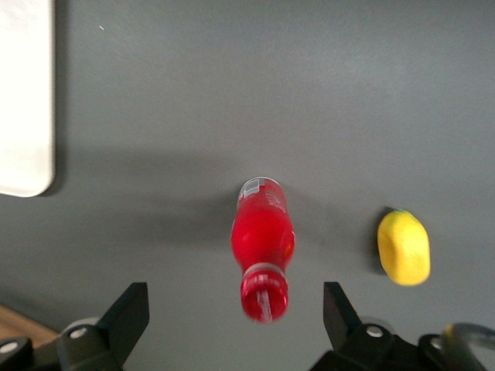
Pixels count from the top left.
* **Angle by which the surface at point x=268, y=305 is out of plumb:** 80°
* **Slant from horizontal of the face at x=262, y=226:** 69°
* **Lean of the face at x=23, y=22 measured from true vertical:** 89°
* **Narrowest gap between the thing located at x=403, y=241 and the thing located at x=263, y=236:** 4.7 inches
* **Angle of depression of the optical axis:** 75°
